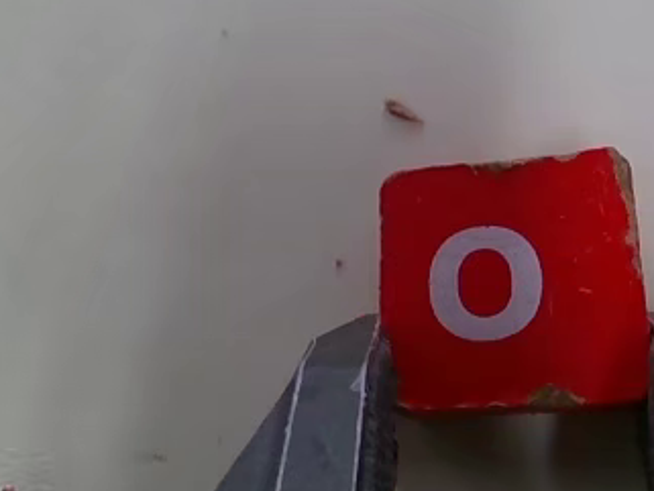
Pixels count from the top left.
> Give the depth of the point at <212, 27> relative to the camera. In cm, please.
That's 13.0 cm.
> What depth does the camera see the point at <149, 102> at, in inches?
About 5.0 in.
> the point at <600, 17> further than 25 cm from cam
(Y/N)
N.
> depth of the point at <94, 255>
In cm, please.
Roughly 12.0 cm.
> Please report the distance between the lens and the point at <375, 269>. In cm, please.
Close to 11.2 cm.
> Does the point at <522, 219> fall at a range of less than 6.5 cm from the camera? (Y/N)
N.
